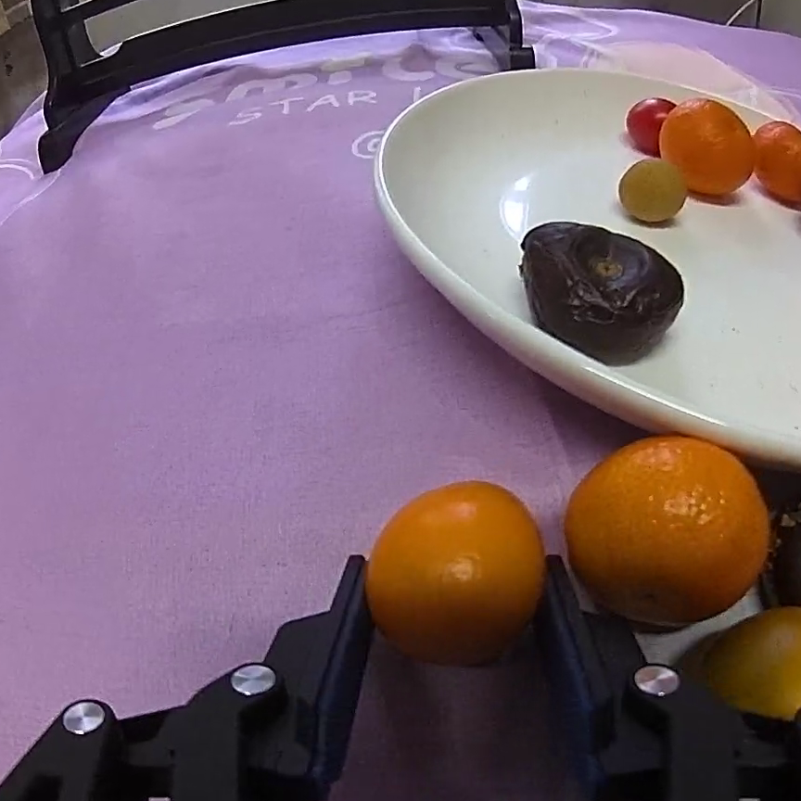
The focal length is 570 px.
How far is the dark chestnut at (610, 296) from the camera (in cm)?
15.7
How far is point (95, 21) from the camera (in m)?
0.69
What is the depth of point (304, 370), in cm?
16.8
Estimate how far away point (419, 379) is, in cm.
16.5
